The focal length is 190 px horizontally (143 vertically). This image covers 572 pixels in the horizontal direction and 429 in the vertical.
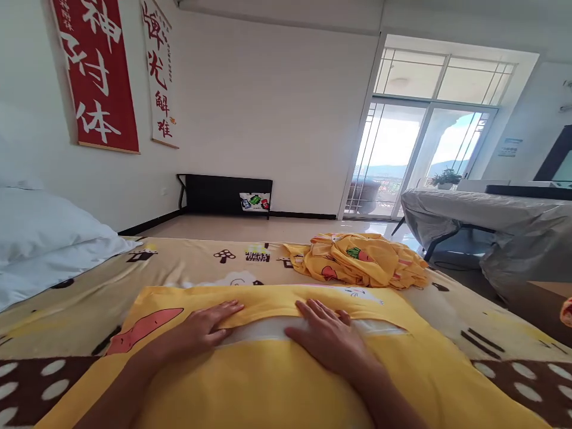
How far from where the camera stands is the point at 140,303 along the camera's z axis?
422 mm

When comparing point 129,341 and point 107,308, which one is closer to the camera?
point 129,341

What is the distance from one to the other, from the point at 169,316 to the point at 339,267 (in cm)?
51.4

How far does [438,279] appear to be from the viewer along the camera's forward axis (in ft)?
2.25

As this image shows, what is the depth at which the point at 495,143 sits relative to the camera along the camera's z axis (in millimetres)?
3002

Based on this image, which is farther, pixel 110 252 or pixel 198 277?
pixel 110 252

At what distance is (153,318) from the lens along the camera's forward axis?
0.37m

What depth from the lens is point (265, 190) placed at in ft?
7.94

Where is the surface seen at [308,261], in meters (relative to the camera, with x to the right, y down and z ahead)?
(0.082, 0.233, 0.696)

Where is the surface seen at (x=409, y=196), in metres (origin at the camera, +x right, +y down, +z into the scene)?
(0.992, -0.190, 1.532)

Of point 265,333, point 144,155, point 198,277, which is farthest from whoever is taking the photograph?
point 144,155

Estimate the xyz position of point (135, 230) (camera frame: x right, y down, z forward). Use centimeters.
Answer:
(-144.8, 20.2, 173.1)

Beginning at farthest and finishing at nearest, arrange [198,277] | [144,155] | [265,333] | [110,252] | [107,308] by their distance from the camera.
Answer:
[144,155] > [110,252] > [198,277] > [107,308] > [265,333]

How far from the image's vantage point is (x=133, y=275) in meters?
0.57

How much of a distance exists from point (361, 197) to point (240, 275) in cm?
290.9

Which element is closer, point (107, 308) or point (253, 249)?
point (107, 308)

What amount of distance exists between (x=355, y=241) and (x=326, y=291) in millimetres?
402

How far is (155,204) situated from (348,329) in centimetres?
222.9

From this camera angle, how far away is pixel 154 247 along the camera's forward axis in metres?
0.78

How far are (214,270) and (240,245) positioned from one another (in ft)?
0.78

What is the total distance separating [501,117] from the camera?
109.01 inches

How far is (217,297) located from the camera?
0.42 meters

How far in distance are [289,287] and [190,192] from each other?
2590 mm
